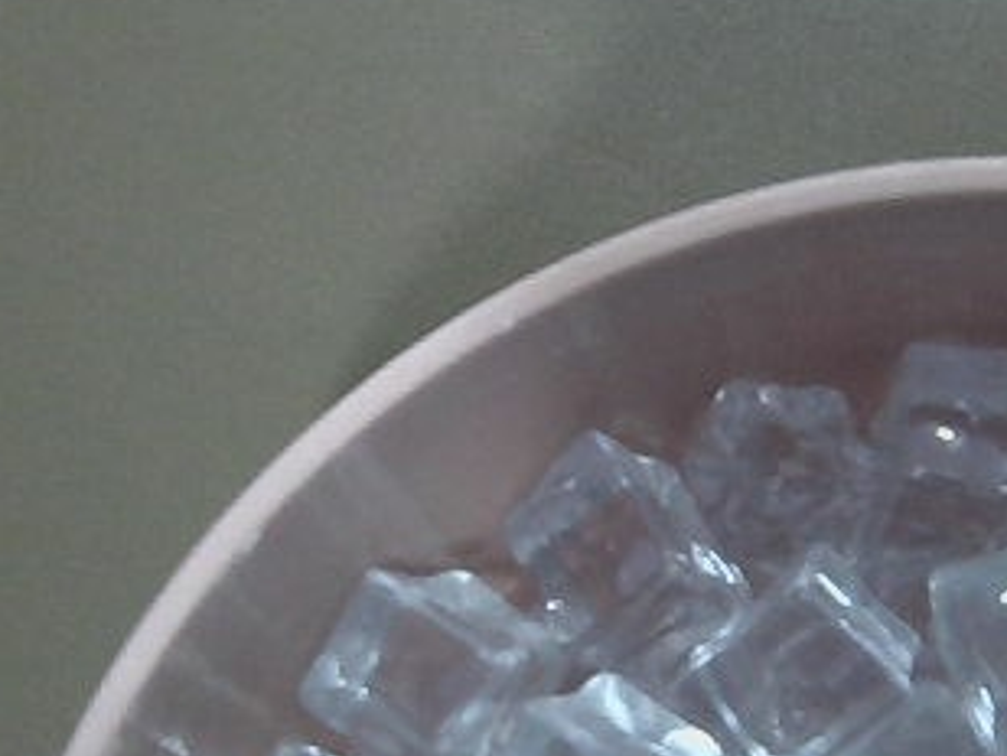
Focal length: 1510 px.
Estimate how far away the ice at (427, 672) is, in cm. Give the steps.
Actual span ≈ 2.5 cm
Edges: (344, 610), (500, 727)
Apparent span = √((500 − 344)² + (727 − 610)²) = 195 px
Depth = focal length × actual span ÷ apparent span = 1510 × 2.5 ÷ 195 = 19.4 cm
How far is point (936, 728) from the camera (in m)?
0.184
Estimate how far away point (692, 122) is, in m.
0.240
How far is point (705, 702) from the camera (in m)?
0.192
